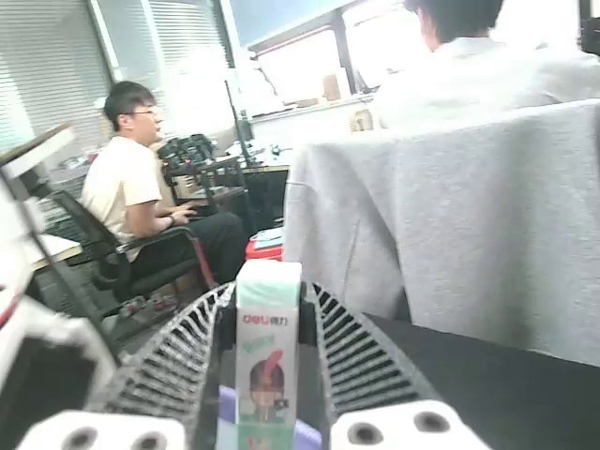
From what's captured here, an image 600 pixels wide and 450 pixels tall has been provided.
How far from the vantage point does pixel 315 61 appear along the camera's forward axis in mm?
2443

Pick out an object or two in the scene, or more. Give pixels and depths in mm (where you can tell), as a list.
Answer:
- pouch [226,406]
- eraser box [269,360]: 125 mm

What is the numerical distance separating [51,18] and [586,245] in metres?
2.763

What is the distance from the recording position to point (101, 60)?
253.1 cm

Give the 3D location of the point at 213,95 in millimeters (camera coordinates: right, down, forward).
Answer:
(-571, -877, 3001)

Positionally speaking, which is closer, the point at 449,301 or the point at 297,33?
the point at 449,301

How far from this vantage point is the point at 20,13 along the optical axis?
2.256 metres

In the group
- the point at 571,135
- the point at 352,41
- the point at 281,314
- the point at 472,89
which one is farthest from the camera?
the point at 352,41

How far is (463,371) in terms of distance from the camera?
0.422 metres

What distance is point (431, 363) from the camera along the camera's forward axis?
44.4cm

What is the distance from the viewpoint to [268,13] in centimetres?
262.0

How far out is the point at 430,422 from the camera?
7.8 centimetres

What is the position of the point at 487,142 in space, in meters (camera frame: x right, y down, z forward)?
(0.225, -0.090, 0.496)

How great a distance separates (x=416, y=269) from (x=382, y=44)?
1915 millimetres

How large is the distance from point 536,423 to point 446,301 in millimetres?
221

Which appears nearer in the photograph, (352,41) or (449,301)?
(449,301)

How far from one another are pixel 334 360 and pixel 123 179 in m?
1.588

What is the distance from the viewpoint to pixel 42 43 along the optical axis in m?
2.335
